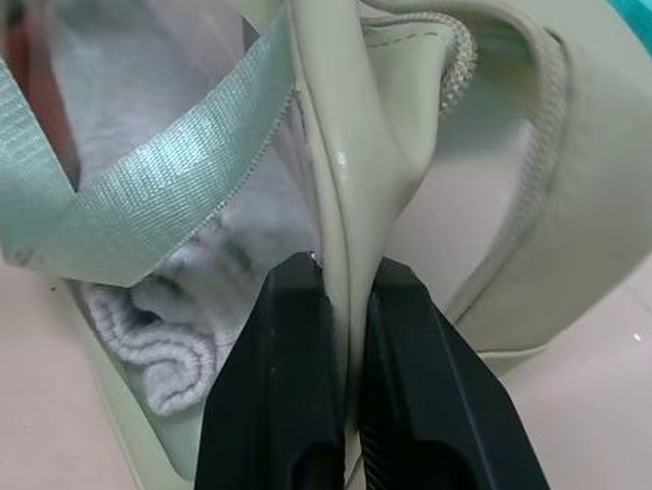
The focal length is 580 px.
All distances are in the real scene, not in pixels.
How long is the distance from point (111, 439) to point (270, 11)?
0.139 m

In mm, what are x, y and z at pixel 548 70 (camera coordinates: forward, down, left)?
(81, -24, -30)

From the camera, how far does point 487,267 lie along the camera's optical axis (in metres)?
0.096

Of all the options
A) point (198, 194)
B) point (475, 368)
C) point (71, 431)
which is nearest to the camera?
point (475, 368)

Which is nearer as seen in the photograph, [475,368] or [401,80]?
[475,368]

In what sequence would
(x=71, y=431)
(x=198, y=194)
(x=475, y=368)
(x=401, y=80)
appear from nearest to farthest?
(x=475, y=368)
(x=401, y=80)
(x=198, y=194)
(x=71, y=431)

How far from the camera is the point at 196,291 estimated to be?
0.628 ft

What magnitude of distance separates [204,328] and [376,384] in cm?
12.8

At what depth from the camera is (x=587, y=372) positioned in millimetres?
260

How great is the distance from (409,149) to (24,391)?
15.5 cm

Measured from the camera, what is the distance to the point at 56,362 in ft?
0.617

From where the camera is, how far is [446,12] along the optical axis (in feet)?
0.320

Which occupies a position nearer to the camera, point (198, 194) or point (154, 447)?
point (198, 194)

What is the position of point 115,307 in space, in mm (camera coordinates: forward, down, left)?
(189, 21, 69)

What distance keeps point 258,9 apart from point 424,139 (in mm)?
47

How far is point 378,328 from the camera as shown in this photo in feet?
0.236

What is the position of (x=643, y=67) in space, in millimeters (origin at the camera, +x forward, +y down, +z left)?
(91, -27, -48)

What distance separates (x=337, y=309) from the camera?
0.076m

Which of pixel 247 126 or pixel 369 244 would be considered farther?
pixel 247 126

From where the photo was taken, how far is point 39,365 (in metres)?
0.186

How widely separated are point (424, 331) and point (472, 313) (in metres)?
0.034

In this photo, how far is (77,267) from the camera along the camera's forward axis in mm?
134
